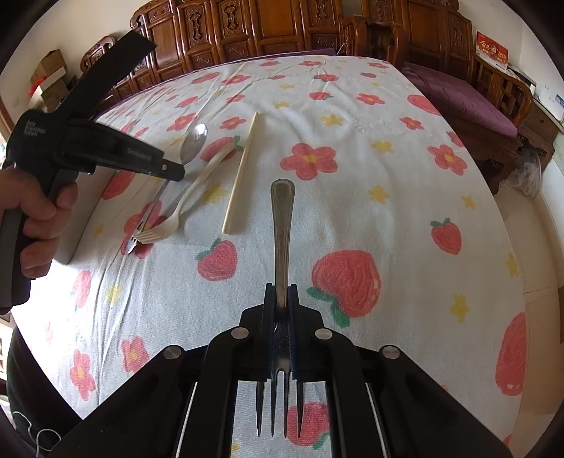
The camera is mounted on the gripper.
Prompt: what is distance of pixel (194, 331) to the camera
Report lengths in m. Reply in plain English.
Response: The camera sees pixel (194, 331) at a depth of 0.136 meters.

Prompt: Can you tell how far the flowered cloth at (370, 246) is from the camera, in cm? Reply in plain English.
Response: From where the picture was taken, the flowered cloth at (370, 246) is about 15.1 centimeters away.

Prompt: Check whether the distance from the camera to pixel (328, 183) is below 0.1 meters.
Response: no

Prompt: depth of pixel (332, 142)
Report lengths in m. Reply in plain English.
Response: The distance from the camera to pixel (332, 142) is 0.215 meters.

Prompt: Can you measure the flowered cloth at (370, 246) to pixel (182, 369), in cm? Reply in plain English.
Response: distance from the flowered cloth at (370, 246) to pixel (182, 369) is roughly 14.1 centimeters

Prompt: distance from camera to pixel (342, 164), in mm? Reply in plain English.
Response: From the lens, pixel (342, 164) is about 197 millimeters away.

